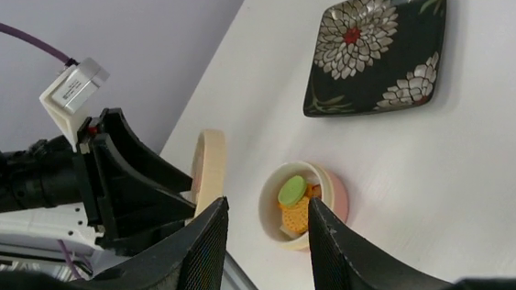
distance left right from fingers to the black floral plate located at <376, 64> (centimeters)? right: 14.3
Suppose you drive the end effector forward by 43 centimeters. Would you still come up short of the black floral plate located at <376, 64>? no
